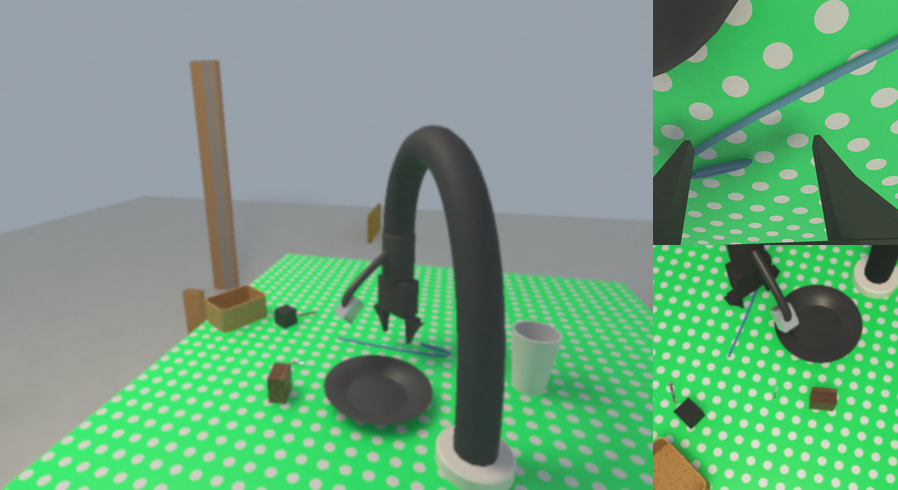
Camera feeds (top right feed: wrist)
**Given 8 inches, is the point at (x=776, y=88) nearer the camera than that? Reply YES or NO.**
YES.

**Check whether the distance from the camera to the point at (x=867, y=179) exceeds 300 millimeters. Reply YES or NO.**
NO.

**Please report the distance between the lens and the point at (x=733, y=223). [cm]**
About 25.4 centimeters.

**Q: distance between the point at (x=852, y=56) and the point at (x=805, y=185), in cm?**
About 11.6 centimeters.

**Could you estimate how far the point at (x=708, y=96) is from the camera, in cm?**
About 13.3 centimeters.

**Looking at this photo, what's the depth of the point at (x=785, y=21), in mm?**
About 105 millimeters.

